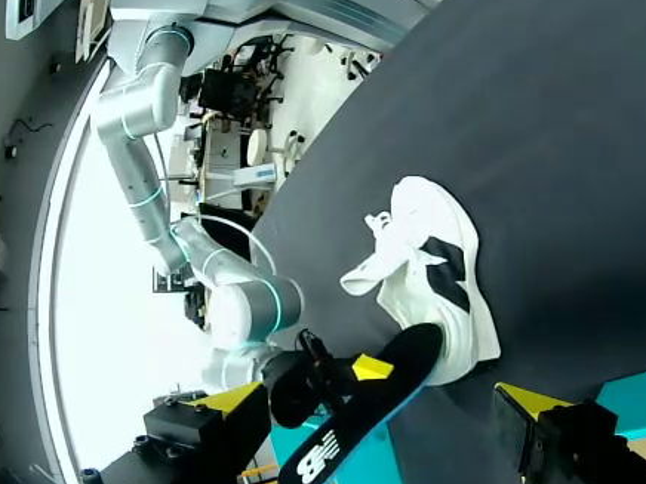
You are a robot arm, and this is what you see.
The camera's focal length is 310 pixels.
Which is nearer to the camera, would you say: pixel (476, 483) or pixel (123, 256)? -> pixel (476, 483)
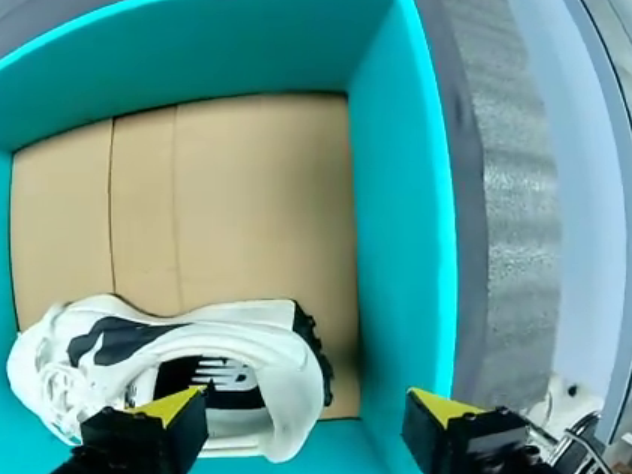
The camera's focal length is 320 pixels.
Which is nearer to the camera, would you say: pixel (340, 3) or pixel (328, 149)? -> pixel (340, 3)
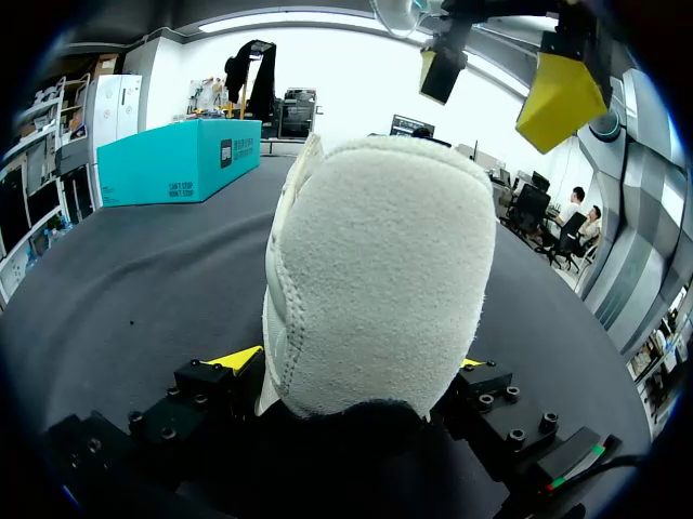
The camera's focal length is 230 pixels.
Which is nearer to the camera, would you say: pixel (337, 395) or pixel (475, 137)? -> pixel (337, 395)
